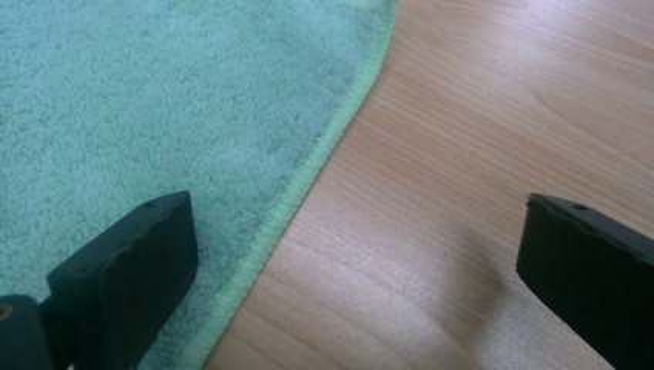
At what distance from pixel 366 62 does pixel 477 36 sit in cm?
5.3

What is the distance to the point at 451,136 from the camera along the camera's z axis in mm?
122

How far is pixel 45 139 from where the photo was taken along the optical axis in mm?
109

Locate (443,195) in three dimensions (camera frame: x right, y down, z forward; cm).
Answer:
(4.0, 0.3, 11.2)

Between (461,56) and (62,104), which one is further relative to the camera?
(461,56)

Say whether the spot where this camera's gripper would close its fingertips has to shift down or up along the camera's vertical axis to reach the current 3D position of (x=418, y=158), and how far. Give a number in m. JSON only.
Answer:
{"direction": "up", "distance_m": 0.018}

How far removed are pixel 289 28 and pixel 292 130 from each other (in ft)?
0.157

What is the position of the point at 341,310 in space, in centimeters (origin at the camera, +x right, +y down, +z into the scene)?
(0.5, 3.5, 9.5)

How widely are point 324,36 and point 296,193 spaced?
0.230 feet

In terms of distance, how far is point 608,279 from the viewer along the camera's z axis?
0.208ft

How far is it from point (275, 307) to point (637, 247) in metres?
0.082

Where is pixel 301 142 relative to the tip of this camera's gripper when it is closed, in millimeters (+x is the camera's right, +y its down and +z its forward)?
(-17, -23, 4)

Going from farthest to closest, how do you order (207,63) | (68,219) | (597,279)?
(207,63) > (68,219) > (597,279)

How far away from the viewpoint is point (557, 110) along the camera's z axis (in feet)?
0.430

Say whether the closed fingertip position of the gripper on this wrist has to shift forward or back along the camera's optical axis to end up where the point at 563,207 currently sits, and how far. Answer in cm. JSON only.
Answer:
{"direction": "back", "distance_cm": 3.8}

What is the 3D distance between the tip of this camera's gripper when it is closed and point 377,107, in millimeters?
41

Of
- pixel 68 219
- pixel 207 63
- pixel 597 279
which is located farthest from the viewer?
pixel 207 63

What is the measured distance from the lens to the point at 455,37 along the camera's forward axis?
0.469ft

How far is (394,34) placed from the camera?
5.54 inches

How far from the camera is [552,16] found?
0.505ft

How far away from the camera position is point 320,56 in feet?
0.434

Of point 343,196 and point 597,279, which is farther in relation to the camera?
point 343,196

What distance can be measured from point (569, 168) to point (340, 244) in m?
0.089

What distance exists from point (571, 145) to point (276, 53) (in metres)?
0.117

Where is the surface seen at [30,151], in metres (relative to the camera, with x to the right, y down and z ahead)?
(-0.095, -0.011, 0.107)

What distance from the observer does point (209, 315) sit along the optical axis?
0.301 ft
